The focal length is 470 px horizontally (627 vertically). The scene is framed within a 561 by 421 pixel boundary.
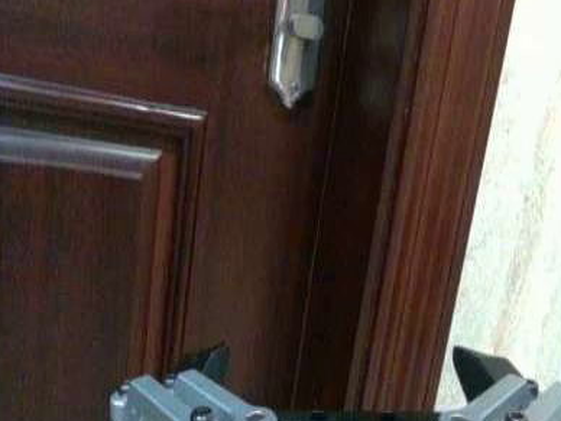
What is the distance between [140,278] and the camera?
42.0 cm

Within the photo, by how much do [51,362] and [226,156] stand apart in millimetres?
196

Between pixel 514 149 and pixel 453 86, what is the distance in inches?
3.63

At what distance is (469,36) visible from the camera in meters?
0.330

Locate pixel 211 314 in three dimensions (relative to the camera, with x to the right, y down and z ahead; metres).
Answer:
(-0.062, 0.073, 0.446)

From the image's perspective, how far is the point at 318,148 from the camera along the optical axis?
438 mm

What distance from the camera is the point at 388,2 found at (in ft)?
1.213

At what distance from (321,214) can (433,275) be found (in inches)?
4.81

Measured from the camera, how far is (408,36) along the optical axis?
1.140ft

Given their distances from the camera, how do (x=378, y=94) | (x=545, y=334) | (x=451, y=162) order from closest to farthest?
(x=451, y=162) < (x=378, y=94) < (x=545, y=334)

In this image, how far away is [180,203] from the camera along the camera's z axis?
0.415m

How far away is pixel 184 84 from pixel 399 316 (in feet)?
0.738

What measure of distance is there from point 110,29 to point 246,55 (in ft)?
0.350

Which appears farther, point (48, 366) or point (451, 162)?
point (48, 366)

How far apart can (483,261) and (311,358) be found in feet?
0.570

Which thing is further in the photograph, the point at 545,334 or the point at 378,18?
the point at 545,334

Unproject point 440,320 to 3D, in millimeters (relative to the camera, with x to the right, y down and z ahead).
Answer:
(129, 66, 370)

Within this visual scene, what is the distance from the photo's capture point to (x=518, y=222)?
402 mm

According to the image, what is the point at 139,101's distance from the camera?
38.7 cm

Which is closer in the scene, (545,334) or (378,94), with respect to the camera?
(378,94)

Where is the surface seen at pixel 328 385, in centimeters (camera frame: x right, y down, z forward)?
(4.5, 11.8, 42.1)

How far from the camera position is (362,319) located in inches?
15.14

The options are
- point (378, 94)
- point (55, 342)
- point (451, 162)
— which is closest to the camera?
point (451, 162)
